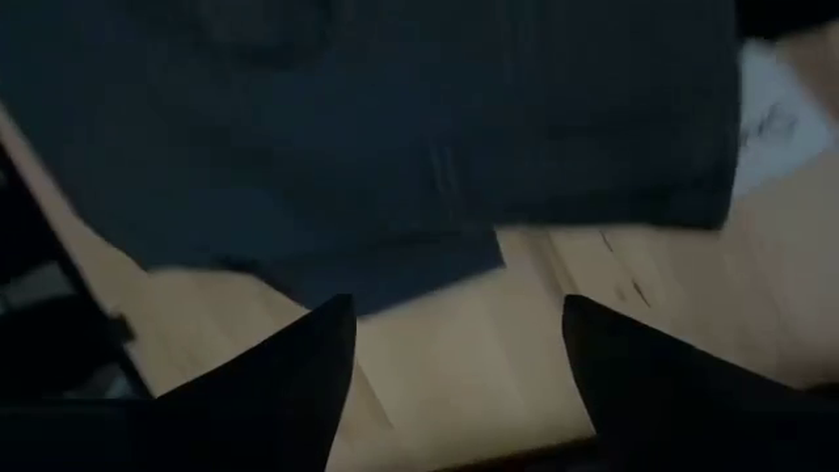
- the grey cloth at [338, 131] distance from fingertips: 16 cm
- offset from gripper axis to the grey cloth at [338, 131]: 5 cm to the left and 3 cm up
